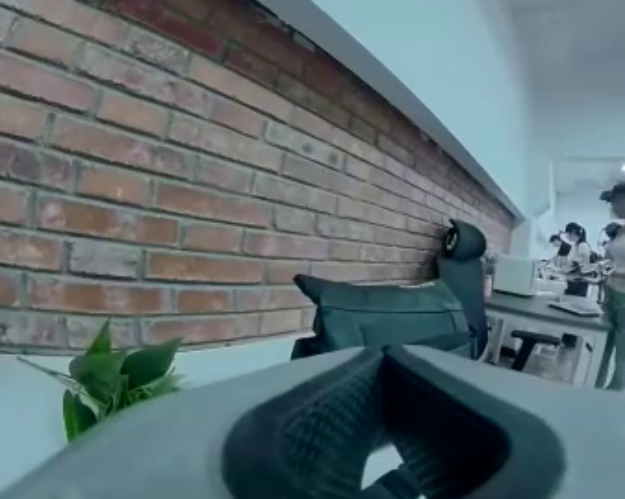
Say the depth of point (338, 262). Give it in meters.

About 0.758 m.

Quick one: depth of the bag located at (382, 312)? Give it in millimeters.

Maybe 371 mm.

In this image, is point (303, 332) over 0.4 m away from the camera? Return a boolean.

True

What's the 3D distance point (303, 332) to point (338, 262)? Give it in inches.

Best guess: 8.0 in.

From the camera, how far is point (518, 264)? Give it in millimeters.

About 1497 mm.

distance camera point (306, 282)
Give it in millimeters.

355 mm.

